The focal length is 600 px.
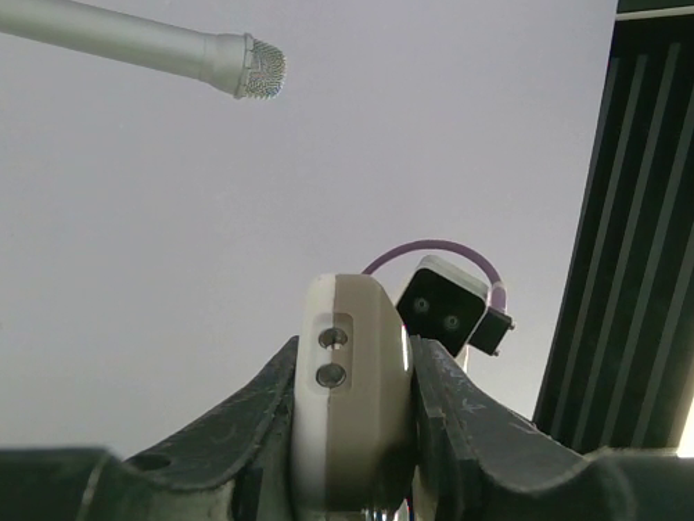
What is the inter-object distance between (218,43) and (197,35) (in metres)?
0.02

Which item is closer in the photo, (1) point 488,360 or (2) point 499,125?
(2) point 499,125

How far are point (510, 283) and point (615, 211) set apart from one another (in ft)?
6.87

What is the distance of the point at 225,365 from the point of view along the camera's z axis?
2.740ft

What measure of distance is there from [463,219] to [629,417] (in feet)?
7.53

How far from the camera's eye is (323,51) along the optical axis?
2.480 feet

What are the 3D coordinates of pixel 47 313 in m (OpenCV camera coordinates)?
(-0.368, 0.066, 0.749)

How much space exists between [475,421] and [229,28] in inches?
28.18

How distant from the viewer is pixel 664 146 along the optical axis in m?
2.54

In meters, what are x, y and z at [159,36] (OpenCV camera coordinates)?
(-0.136, -0.163, 0.443)

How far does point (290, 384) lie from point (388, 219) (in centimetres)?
74.4

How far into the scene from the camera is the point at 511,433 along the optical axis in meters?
0.08

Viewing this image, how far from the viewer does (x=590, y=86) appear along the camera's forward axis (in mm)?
877

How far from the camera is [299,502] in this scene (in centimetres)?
9.6

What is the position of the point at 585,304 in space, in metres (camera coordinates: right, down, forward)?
(1.195, 0.218, 2.917)

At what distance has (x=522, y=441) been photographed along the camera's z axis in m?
0.08

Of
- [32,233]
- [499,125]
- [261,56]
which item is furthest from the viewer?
[499,125]

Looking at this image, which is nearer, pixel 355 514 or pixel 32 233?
pixel 355 514

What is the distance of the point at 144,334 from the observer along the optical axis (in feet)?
2.60

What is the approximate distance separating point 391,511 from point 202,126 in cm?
69.4

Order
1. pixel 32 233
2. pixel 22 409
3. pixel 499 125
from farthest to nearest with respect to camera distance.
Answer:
1. pixel 499 125
2. pixel 22 409
3. pixel 32 233

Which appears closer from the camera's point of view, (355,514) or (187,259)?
(355,514)

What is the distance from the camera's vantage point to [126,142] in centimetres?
72.1
